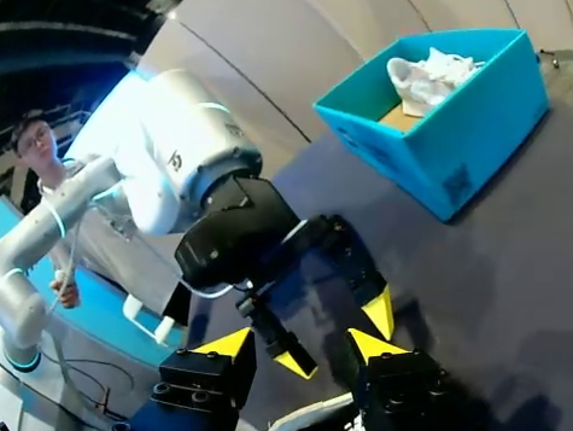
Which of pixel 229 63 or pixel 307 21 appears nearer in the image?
pixel 307 21

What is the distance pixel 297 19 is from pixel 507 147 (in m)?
1.553

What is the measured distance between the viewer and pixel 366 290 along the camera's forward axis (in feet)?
0.573

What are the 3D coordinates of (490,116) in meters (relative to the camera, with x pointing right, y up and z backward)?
(0.238, 0.126, -0.214)

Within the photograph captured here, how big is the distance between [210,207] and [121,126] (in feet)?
5.668

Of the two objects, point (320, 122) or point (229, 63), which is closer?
point (229, 63)

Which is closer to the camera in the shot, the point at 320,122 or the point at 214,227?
the point at 214,227

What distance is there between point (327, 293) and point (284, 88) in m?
1.577

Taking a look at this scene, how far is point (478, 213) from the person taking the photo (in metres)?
0.252

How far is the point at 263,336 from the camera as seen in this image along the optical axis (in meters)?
0.229

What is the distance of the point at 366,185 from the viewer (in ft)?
1.508

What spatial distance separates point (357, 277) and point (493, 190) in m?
0.240

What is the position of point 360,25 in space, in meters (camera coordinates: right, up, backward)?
(0.454, 1.266, -1.285)

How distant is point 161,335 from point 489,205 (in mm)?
2251

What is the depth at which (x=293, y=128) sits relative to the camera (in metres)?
1.783

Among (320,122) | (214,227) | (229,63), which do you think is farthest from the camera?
(320,122)

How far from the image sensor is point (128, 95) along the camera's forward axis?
137.3 centimetres

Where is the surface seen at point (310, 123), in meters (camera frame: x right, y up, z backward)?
(0.167, 0.664, -1.749)

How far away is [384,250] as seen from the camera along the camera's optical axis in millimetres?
336

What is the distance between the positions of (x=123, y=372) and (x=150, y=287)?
168.5 centimetres

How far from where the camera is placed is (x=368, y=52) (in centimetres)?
137.4

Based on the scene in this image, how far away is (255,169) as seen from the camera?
0.253 m

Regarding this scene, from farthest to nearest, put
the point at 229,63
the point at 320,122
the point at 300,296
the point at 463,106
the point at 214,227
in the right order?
the point at 320,122 > the point at 229,63 > the point at 300,296 > the point at 463,106 > the point at 214,227
